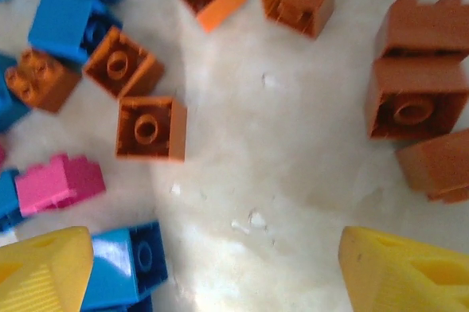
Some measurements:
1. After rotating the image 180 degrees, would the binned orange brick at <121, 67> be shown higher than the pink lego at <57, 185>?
No
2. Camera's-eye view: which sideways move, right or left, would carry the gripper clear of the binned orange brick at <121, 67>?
Right
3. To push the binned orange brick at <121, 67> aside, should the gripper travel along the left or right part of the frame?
Left
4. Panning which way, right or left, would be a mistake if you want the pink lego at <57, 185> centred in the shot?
Right
